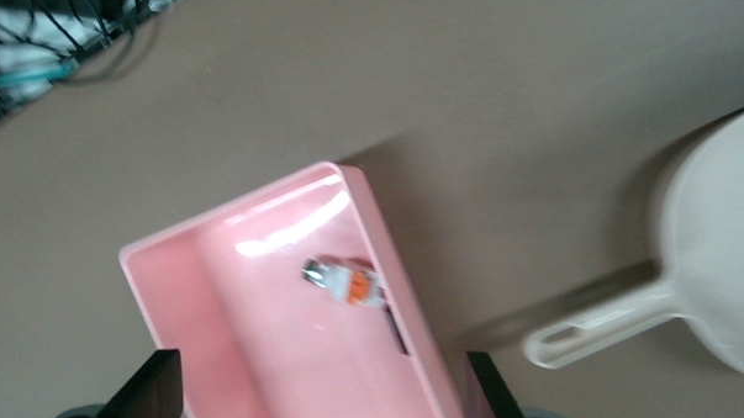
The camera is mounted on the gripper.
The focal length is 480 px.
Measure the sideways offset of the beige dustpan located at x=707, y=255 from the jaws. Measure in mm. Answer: right 323 millimeters
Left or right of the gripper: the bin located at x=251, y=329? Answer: left
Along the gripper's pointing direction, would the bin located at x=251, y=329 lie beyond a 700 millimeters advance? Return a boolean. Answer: false
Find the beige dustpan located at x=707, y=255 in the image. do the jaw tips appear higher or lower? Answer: lower
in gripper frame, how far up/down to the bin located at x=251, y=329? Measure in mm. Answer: down 121 millimeters
